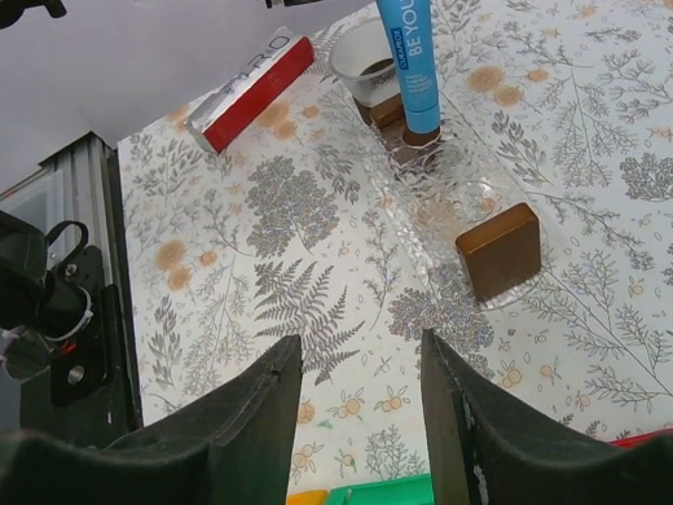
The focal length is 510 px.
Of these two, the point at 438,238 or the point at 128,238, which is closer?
the point at 438,238

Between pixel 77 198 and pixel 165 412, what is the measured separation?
1.263 ft

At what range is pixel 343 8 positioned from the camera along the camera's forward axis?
0.76 meters

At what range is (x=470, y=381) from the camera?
0.337 feet

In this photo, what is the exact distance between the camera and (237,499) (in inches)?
2.96

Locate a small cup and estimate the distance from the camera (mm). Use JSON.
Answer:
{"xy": [365, 61], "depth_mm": 520}

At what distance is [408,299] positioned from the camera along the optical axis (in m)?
0.45

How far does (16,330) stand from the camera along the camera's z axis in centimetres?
61.4

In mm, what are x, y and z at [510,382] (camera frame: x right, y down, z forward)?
(134, 100, 379)

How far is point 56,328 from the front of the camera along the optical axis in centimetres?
54.5

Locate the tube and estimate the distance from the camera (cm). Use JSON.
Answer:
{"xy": [410, 52], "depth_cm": 37.8}

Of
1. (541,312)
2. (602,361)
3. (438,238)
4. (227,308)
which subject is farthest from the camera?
(227,308)

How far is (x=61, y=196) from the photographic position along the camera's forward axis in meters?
0.74

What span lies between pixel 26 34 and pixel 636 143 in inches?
28.11

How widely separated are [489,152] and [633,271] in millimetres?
182

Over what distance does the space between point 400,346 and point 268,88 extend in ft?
1.30

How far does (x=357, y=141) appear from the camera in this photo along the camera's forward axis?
580 millimetres

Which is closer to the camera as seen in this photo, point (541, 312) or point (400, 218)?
point (541, 312)

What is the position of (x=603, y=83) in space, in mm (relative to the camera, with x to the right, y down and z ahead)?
(267, -169, 499)

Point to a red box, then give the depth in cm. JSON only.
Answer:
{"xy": [255, 91], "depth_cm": 64.9}

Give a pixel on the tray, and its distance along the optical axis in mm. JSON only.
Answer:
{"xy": [449, 211], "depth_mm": 483}
